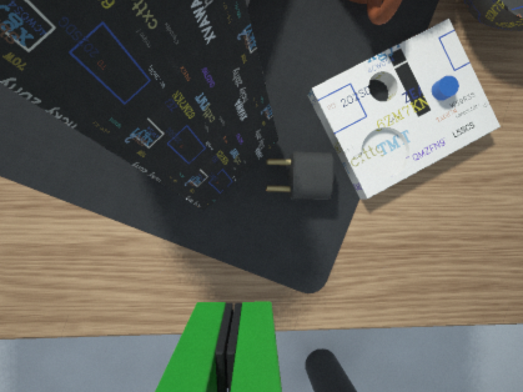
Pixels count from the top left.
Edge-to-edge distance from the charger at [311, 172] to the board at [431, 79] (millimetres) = 10
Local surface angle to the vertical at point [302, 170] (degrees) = 89
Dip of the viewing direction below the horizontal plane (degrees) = 86
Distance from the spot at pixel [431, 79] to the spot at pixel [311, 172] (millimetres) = 116
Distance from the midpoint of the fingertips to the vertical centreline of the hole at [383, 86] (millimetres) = 161
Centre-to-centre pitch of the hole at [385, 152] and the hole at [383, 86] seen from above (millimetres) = 47
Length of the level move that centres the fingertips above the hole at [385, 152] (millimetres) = 130
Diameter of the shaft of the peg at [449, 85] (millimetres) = 15
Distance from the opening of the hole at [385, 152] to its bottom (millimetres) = 5
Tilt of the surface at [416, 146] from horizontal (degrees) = 1
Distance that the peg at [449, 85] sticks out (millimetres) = 9
